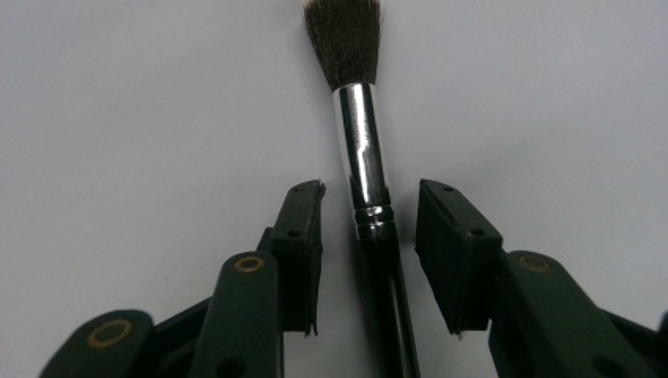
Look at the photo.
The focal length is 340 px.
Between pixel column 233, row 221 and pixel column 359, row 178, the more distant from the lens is pixel column 233, row 221.
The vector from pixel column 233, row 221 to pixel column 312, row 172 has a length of three centimetres.
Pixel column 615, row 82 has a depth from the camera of eleven centimetres.
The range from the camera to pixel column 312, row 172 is eleven centimetres.
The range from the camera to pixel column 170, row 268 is eleven centimetres.
